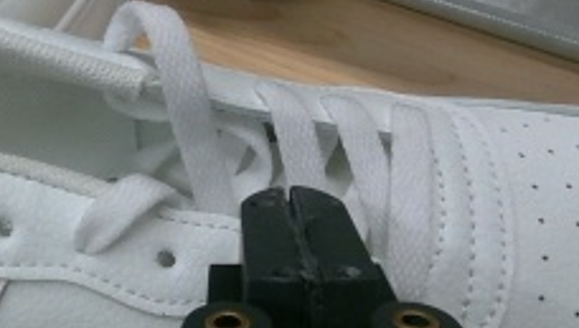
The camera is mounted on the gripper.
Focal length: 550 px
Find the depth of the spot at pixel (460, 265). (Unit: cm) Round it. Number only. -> 11
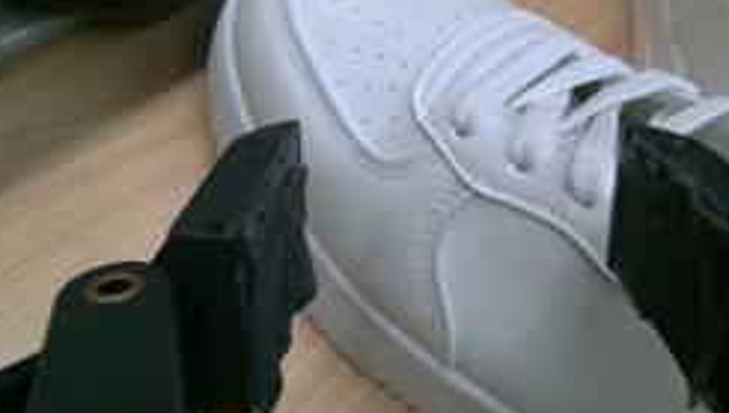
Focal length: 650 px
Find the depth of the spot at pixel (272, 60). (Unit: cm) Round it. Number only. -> 17
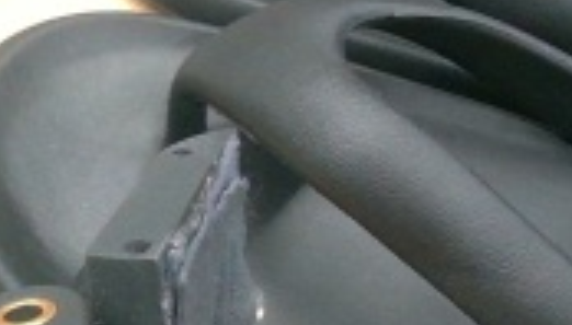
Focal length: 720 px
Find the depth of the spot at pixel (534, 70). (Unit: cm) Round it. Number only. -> 20
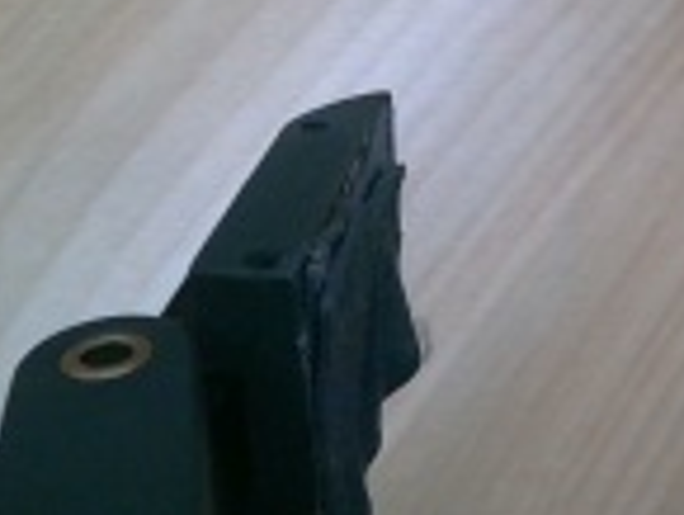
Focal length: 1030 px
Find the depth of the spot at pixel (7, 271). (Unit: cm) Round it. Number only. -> 17
